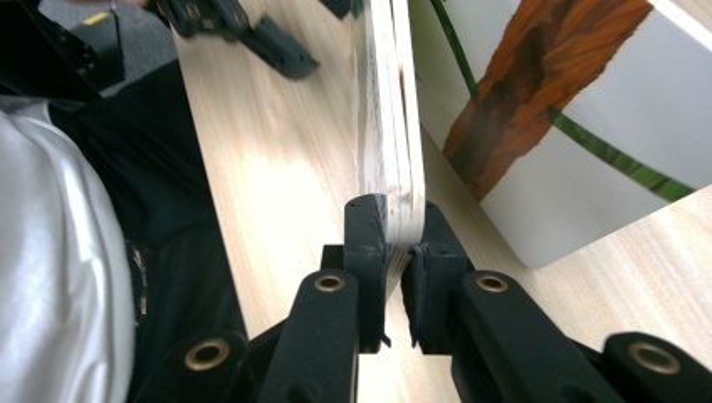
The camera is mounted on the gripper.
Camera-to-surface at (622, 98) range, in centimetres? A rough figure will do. 9 cm
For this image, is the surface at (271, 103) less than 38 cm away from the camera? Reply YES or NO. YES
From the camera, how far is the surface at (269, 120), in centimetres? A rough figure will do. 26 cm
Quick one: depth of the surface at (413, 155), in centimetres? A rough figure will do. 8 cm
